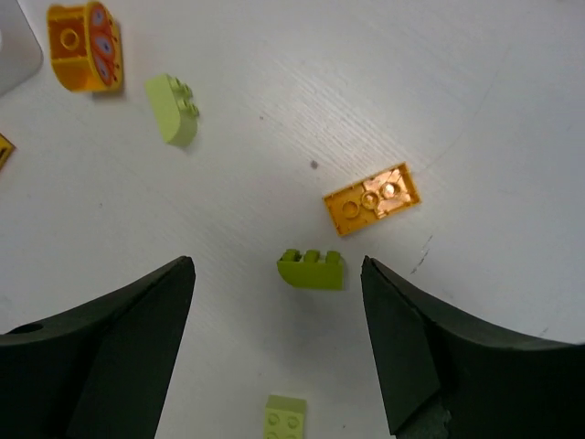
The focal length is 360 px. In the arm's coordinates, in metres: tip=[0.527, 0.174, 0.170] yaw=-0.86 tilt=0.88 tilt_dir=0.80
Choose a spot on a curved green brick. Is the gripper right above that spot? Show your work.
Curved green brick: at (303, 272)
Going straight down, the gripper lands at: (303, 244)
Offset right in the image ≈ 0.003 m
Offset up in the image ≈ -0.018 m
Image right, in the arm's axes = (cos(yaw), sin(yaw)) = (cos(-0.86), sin(-0.86)) = (0.652, -0.758)
Image up, in the arm's axes = (-sin(yaw), cos(yaw)) = (0.758, 0.652)
Move = offset right × image right + offset up × image up = 0.003 × (0.652, -0.758) + (-0.018) × (0.758, 0.652) = (-0.012, -0.014) m
New position = tip + move = (0.527, 0.174) + (-0.012, -0.014) = (0.515, 0.160) m
Length of the move = √((-0.012)² + (-0.014)²) = 0.018 m
Lined up (within 0.02 m)? 0.018 < 0.02, so yes
